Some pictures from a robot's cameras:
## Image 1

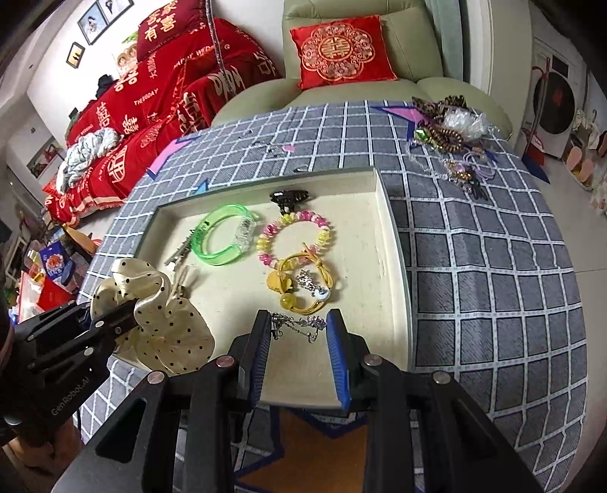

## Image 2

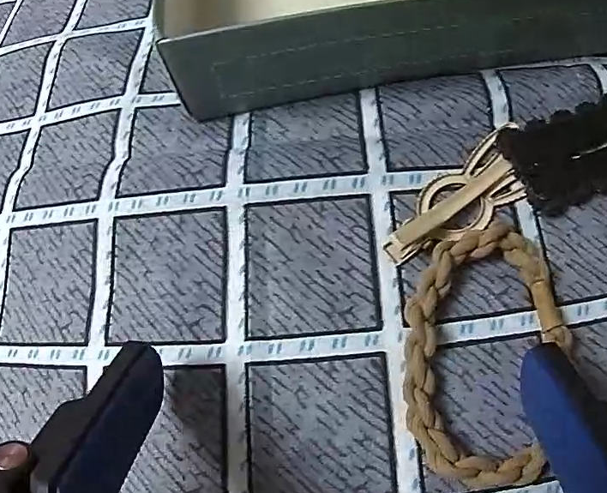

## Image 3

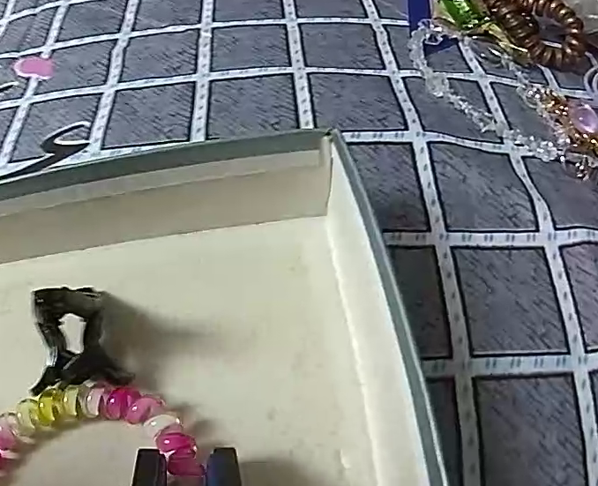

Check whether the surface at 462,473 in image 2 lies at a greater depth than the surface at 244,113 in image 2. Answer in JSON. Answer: {"value": false}
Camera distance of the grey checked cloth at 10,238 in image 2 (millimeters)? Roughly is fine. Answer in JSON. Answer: {"value_mm": 152}
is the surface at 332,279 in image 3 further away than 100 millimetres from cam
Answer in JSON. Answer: {"value": true}
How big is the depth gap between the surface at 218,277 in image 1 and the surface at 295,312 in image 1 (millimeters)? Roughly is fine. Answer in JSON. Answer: {"value_mm": 38}
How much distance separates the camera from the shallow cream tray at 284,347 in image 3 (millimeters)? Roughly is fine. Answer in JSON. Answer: {"value_mm": 144}
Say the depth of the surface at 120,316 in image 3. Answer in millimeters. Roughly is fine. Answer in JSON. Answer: {"value_mm": 147}
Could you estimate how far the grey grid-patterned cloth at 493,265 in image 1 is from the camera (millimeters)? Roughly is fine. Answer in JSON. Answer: {"value_mm": 164}
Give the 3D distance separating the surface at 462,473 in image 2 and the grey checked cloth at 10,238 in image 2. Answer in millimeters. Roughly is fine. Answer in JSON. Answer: {"value_mm": 147}
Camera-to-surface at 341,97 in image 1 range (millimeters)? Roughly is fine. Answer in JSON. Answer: {"value_mm": 648}
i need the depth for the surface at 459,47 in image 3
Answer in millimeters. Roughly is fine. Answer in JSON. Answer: {"value_mm": 231}
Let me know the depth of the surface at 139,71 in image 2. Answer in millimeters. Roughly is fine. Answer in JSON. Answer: {"value_mm": 173}
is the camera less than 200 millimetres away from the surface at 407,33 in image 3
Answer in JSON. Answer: {"value": false}
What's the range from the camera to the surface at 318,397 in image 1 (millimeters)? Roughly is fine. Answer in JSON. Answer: {"value_mm": 152}
